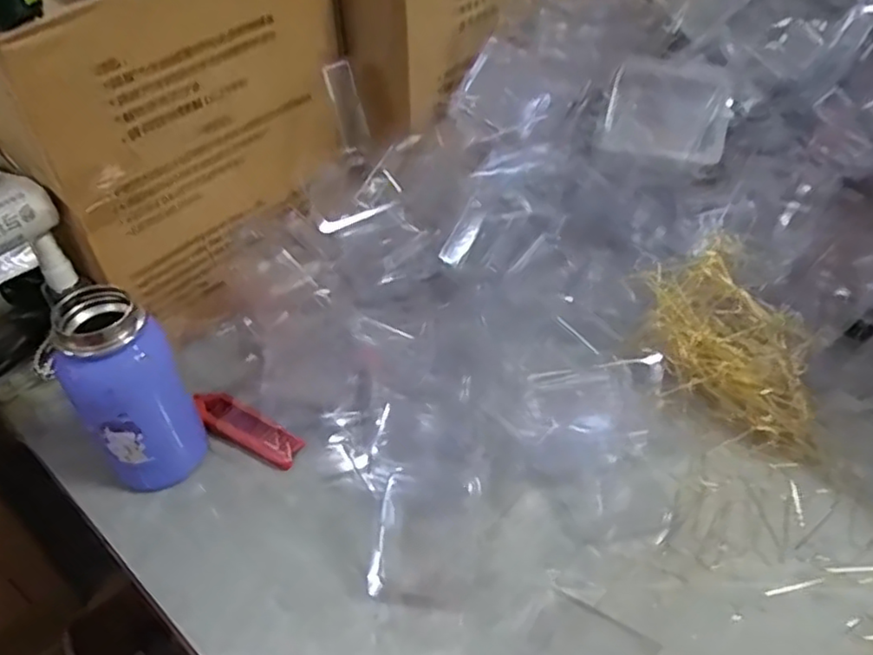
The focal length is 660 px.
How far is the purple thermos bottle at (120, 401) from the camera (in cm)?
45.5
